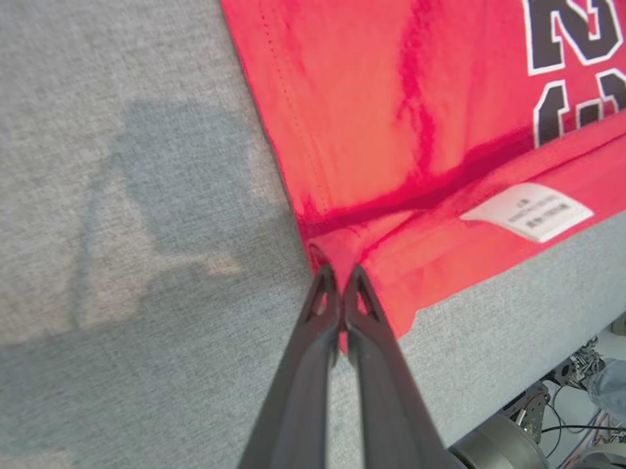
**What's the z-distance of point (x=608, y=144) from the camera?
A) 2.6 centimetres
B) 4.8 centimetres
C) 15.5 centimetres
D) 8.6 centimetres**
C

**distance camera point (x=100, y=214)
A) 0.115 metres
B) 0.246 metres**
A

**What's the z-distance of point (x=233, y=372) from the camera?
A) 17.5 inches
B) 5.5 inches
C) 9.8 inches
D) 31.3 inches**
B

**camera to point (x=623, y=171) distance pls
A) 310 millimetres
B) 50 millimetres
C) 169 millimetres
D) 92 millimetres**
C

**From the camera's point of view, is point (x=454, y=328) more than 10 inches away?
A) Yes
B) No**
B

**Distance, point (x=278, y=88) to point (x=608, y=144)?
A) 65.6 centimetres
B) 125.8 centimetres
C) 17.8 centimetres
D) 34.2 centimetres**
C

